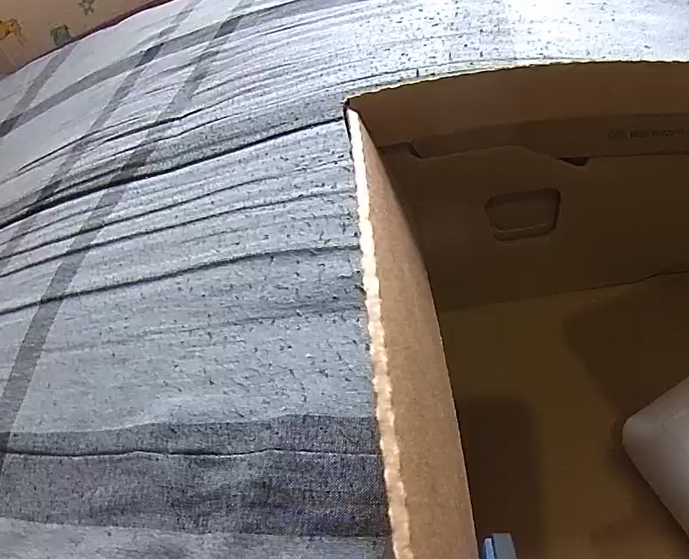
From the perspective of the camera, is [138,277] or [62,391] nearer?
[62,391]

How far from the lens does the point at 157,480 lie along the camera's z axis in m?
0.225

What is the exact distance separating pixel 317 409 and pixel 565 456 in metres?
0.107

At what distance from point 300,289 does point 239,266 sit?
0.165 ft

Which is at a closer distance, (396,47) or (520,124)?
(520,124)

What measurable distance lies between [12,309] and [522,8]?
1.775ft

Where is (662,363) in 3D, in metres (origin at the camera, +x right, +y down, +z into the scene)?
(0.133, 0.030, 0.191)

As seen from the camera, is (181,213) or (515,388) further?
(181,213)

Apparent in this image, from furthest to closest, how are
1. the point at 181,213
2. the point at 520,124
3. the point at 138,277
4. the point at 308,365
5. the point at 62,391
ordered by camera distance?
the point at 181,213
the point at 138,277
the point at 62,391
the point at 308,365
the point at 520,124

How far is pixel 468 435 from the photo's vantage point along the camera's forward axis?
0.196 m

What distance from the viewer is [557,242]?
0.207 meters

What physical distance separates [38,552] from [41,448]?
0.063 metres

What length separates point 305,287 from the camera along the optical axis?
279mm

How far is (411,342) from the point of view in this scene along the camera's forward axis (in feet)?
0.405

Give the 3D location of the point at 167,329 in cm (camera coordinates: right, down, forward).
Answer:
(-10.2, 2.4, 29.2)

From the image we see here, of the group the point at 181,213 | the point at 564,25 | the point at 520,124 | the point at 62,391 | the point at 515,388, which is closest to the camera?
the point at 520,124

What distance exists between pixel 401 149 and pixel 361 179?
46mm

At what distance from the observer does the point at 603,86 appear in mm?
158

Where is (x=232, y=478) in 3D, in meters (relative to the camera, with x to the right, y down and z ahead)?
(-0.051, 0.083, 0.215)

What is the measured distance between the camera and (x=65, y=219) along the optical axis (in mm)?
431

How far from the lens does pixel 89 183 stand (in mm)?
462

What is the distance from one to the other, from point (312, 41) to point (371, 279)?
48.8 centimetres

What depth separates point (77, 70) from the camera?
2.457 ft
